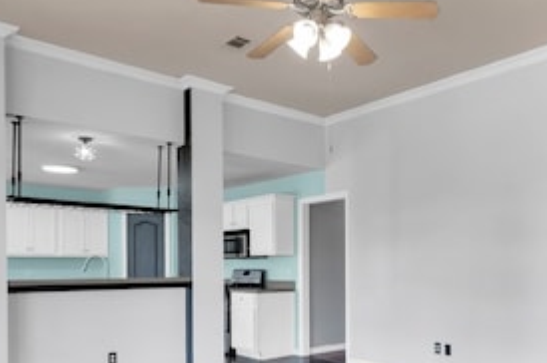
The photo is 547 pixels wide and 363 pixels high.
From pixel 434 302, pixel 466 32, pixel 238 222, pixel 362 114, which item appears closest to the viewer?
pixel 466 32

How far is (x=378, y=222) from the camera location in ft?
18.9

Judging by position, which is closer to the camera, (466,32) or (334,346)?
(466,32)

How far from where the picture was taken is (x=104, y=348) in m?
4.76

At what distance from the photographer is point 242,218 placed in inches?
297

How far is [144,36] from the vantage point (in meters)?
4.48

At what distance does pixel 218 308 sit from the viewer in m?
5.25

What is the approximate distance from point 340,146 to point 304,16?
3.28 metres

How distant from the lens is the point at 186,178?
5.36 meters

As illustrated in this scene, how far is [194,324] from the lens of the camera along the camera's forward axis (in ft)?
16.7

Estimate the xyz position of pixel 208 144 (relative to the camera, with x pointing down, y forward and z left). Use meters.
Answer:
(-0.31, 5.45, 0.58)

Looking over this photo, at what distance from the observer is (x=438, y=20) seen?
397 cm

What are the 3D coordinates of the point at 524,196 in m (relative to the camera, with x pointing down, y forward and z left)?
(0.13, 4.41, -2.13)

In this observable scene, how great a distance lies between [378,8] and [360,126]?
3.35 metres

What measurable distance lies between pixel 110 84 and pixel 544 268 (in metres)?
3.97

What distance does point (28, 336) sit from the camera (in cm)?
446

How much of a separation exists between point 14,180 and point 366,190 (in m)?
3.45

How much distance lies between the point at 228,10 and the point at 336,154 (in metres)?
2.83

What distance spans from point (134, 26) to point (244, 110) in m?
1.83

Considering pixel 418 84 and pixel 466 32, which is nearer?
pixel 466 32

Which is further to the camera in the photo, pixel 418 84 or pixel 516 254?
pixel 418 84

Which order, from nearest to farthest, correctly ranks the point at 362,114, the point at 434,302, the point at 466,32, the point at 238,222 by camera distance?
the point at 466,32 → the point at 434,302 → the point at 362,114 → the point at 238,222

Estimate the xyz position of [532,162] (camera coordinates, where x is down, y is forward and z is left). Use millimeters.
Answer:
(-154, 4406, -2176)
